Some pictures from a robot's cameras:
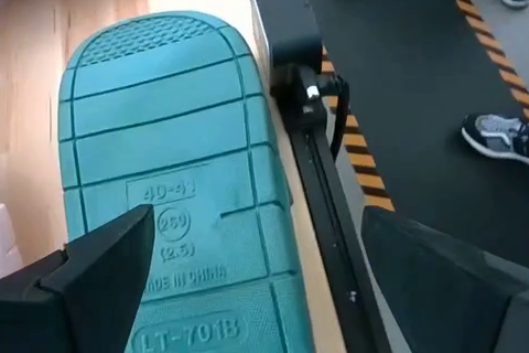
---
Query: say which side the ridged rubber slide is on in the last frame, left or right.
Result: Left
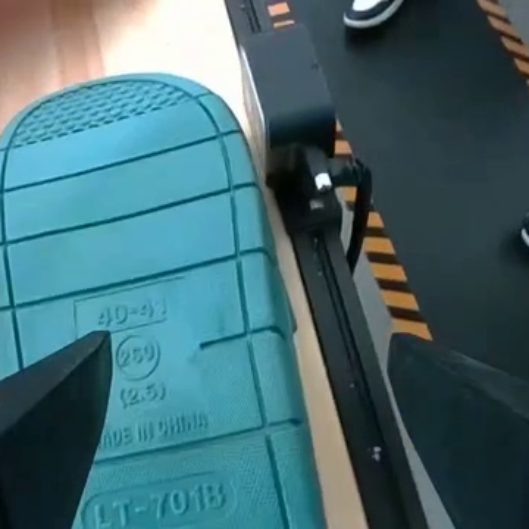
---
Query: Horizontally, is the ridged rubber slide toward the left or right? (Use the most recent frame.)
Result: Left
